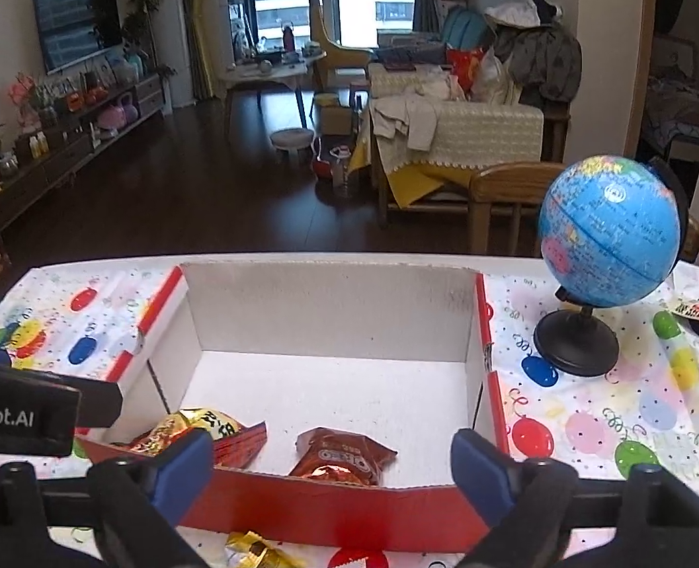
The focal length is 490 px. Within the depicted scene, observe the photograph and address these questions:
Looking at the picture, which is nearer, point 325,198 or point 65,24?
point 325,198

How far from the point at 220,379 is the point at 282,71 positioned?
10.670 feet

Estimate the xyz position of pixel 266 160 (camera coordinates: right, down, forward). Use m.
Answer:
(-0.519, -0.783, 3.020)

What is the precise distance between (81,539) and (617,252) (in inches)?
18.81

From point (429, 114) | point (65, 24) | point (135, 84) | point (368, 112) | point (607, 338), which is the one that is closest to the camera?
point (607, 338)

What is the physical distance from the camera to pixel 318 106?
11.037 ft

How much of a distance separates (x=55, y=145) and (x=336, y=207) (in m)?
1.93

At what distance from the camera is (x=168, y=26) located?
155.61 inches

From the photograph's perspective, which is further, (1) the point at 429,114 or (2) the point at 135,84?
(2) the point at 135,84

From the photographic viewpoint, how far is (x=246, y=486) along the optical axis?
270mm

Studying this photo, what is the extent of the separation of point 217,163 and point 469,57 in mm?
1690

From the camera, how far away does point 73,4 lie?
9.592 ft

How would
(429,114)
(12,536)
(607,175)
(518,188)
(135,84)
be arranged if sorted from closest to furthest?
1. (12,536)
2. (607,175)
3. (518,188)
4. (429,114)
5. (135,84)

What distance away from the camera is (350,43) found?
4.50 metres

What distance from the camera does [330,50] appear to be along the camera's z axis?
13.772ft

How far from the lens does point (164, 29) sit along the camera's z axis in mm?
3955

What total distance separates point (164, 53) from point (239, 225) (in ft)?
9.33

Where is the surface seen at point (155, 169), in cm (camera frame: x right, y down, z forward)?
(-128.4, -77.9, 305.7)

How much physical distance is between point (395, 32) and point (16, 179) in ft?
11.68

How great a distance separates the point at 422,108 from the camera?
72.43 inches

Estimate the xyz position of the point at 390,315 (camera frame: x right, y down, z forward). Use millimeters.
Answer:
(38, 29, 456)

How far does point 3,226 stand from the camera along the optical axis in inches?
85.63

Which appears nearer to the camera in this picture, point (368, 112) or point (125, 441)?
point (125, 441)
